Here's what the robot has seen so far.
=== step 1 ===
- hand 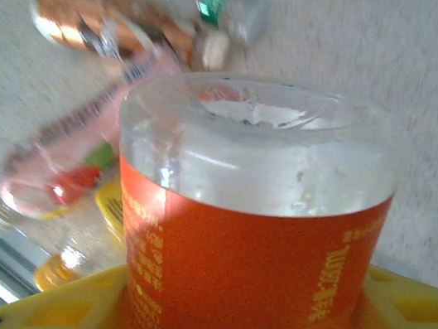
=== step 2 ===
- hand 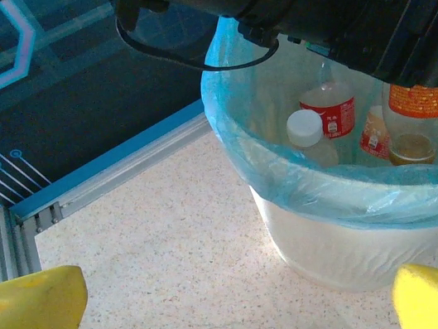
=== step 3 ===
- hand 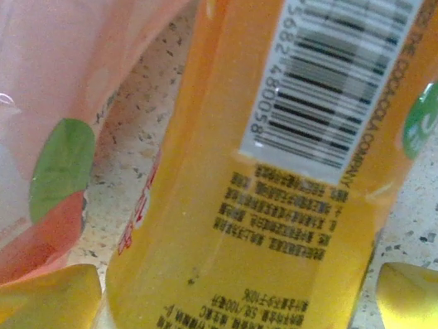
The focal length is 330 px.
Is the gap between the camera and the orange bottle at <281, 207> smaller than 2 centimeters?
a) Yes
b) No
b

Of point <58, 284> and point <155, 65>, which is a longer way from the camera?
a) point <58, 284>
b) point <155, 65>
b

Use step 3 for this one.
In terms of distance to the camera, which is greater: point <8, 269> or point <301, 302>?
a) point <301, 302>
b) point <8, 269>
b

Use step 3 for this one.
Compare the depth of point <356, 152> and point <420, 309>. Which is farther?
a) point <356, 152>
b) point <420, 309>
b

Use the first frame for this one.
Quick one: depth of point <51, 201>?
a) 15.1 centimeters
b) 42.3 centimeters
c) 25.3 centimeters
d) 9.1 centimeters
c

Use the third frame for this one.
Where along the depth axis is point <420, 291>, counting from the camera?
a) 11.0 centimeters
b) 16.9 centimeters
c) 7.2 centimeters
c

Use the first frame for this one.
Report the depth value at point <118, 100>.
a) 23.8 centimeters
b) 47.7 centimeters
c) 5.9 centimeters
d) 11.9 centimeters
a

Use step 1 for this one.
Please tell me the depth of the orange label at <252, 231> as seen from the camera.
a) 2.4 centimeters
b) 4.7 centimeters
b

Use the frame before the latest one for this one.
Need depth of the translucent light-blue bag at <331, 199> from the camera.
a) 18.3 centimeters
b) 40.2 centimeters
a

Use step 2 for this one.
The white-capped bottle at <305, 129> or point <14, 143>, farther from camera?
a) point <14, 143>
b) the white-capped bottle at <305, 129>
a

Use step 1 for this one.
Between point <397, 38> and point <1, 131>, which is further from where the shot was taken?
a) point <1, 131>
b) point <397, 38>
a

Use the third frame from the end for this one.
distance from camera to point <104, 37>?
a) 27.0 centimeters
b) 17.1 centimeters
a

